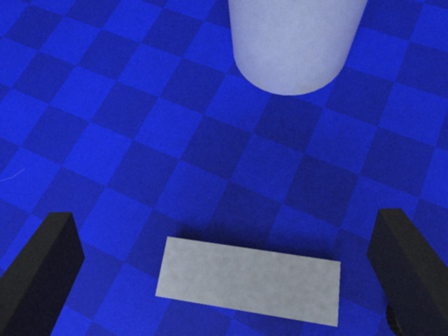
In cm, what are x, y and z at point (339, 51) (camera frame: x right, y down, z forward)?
(6.8, -6.8, 21.2)

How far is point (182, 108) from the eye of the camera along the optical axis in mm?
245

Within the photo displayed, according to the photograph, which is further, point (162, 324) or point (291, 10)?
point (162, 324)

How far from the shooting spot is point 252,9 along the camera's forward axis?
0.18m

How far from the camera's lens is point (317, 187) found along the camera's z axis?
218 millimetres

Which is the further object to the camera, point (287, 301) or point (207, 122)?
point (207, 122)

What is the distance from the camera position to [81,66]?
26.5cm

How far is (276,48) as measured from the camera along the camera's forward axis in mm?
200

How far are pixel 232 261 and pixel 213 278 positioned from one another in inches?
0.53

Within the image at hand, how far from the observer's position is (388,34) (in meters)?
0.25

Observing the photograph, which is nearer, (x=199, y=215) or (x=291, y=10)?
(x=291, y=10)

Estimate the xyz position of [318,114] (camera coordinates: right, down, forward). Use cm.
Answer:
(6.2, -3.5, 23.5)

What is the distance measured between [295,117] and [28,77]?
196 millimetres

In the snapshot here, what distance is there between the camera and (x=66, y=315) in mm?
205

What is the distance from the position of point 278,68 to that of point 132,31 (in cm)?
12.4

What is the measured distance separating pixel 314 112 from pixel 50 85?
0.19 metres

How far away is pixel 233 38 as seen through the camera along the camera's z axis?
0.761 ft

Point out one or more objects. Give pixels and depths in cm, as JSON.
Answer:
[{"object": "block", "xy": [251, 281], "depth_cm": 18.8}]
